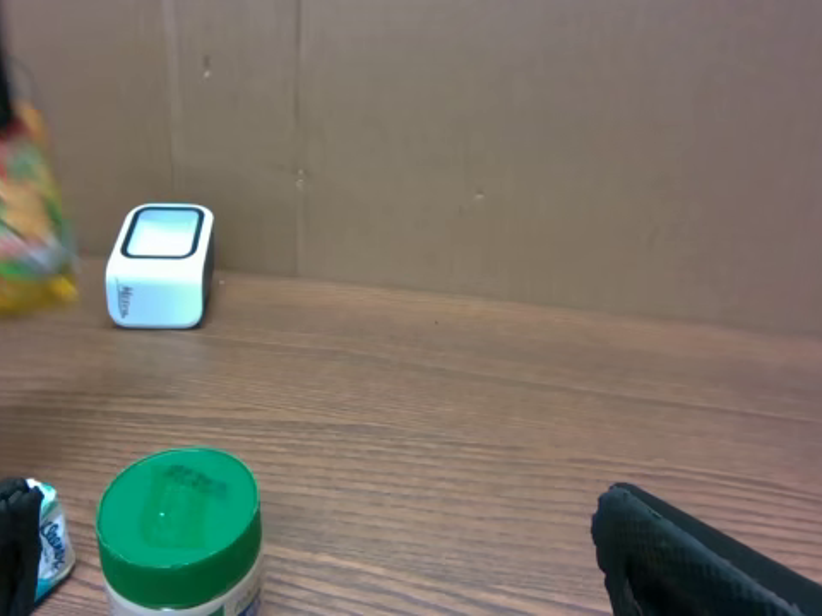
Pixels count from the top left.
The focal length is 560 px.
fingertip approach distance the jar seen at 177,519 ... 0.089 m.
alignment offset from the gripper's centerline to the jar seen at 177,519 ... 0.060 m to the left; 0.093 m down.
